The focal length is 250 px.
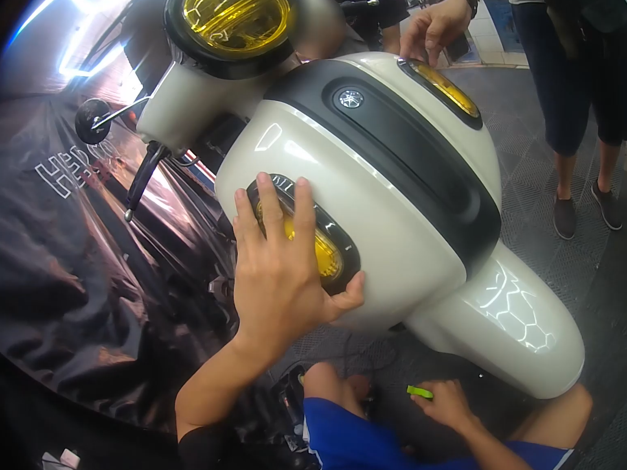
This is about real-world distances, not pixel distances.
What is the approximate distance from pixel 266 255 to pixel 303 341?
3.573ft

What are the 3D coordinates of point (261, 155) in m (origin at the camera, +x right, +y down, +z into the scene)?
(-0.059, -0.088, 0.265)

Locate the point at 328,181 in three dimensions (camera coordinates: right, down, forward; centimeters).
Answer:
(1.4, -5.2, 24.3)

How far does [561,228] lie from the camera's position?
2.045 ft

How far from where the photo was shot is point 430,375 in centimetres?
70.9

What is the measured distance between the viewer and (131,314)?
66.3 centimetres

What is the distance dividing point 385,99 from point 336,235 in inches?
6.35

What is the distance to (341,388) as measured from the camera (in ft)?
1.843

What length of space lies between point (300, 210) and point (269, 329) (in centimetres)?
11.5

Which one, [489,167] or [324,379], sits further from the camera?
[324,379]

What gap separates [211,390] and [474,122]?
0.489 metres

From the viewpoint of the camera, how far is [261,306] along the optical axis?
0.220 meters

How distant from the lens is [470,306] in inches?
11.66

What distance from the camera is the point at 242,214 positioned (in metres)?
0.256

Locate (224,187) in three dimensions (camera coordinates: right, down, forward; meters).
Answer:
(-0.115, -0.060, 0.303)

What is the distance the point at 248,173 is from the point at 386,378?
88.0 centimetres

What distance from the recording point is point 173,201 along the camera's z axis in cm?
189.2

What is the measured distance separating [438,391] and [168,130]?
24.28 inches

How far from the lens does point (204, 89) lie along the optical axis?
263 mm
